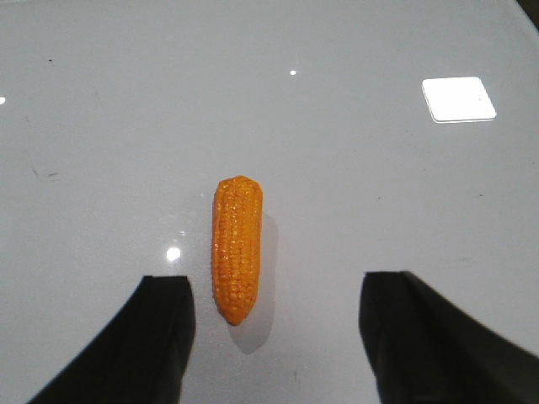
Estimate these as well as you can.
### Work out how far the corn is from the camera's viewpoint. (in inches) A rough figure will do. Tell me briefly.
15 inches or so.

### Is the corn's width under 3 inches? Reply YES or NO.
YES.

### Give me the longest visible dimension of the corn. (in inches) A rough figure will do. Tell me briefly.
Around 5 inches, longest side.

